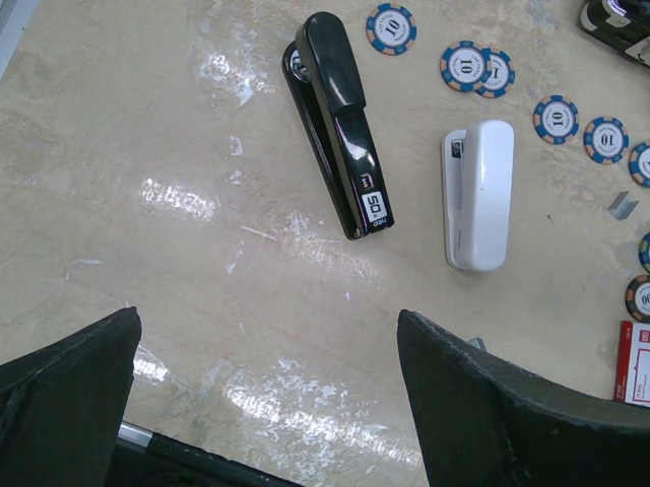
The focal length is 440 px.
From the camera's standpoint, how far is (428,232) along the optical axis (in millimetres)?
346

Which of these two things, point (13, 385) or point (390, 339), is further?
point (390, 339)

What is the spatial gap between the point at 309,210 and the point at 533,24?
0.241m

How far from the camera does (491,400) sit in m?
0.083

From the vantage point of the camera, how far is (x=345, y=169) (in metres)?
0.290

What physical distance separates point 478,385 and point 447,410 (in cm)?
2.0

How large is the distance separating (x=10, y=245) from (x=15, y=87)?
10.9 cm

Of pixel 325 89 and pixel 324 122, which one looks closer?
pixel 325 89

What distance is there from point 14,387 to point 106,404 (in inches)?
1.61

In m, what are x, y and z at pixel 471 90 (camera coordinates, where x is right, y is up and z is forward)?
(0.115, 0.121, 0.355)

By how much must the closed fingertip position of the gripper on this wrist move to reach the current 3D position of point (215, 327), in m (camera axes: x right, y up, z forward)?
(-0.060, -0.035, 0.164)

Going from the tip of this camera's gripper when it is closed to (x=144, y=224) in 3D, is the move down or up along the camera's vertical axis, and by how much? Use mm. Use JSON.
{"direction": "up", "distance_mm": 39}

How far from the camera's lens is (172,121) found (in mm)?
307

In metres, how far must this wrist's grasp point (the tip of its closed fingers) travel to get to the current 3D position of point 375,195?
0.169

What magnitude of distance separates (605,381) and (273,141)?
0.335 metres

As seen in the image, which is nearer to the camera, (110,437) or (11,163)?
(110,437)

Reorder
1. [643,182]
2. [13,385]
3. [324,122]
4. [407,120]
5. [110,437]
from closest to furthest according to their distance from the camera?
1. [13,385]
2. [110,437]
3. [324,122]
4. [407,120]
5. [643,182]

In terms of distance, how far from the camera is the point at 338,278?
1.083ft

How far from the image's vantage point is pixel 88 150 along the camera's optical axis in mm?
295

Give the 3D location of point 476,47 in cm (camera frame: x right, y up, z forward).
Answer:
(11.9, 15.5, 35.3)

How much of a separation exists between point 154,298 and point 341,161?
16.2cm

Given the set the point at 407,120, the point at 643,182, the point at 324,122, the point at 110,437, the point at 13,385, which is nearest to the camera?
the point at 13,385

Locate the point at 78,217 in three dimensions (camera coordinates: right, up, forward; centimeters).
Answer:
(-17.3, 1.8, 29.2)

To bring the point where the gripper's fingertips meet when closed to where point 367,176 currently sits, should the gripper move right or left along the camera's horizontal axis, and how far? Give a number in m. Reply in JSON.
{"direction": "right", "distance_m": 0.046}

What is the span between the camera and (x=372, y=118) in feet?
1.109

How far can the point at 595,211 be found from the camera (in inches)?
14.81

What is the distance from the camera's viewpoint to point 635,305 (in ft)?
1.243
